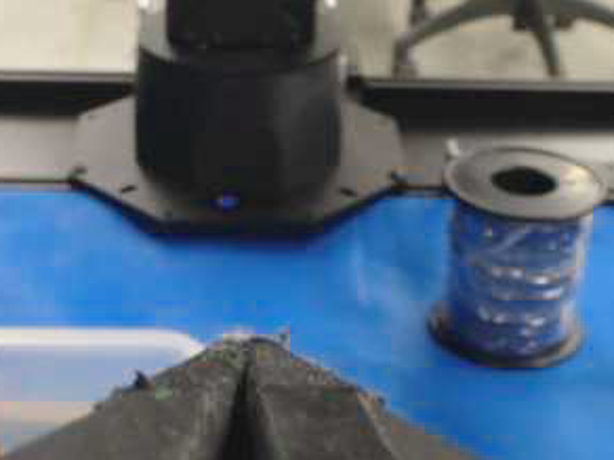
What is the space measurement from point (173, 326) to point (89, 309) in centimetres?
4.9

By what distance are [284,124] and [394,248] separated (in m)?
0.098

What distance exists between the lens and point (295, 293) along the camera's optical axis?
74.2 centimetres

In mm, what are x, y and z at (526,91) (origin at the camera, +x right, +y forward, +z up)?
(160, 998, 101)

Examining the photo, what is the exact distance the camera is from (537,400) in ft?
2.165

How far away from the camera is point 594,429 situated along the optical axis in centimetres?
64.0

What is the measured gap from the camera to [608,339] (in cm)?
71.2

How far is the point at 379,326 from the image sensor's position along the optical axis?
0.713m

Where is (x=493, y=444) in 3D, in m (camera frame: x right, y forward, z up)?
(0.087, 0.625, -0.100)

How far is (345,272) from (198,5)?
17.5cm

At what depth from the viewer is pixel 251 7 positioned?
2.557 ft

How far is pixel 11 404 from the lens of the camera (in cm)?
58.0

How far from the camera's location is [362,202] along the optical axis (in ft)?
2.703

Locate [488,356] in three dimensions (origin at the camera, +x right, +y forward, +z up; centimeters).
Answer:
(9.3, 68.6, -6.4)

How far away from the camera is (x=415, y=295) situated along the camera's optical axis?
29.33 inches

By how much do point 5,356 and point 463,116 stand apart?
50.1 cm
